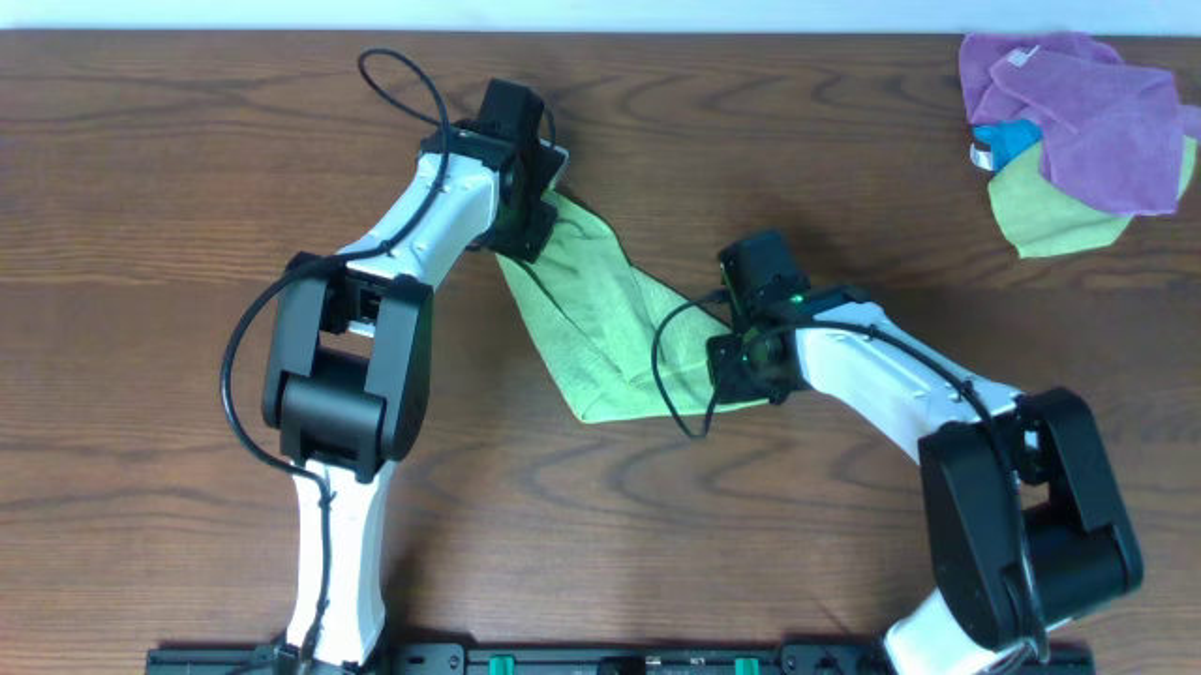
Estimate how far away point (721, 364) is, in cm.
83.1
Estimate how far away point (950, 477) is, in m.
0.453
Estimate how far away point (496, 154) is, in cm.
69.7
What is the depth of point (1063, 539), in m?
0.465
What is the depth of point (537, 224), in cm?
88.3
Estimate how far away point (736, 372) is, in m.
0.830
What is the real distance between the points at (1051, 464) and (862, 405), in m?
0.126
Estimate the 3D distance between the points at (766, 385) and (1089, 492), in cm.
35.9
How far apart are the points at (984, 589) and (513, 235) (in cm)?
55.7
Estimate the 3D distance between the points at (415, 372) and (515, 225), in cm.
31.8
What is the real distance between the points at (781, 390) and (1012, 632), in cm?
39.0
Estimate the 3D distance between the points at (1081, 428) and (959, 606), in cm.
12.2
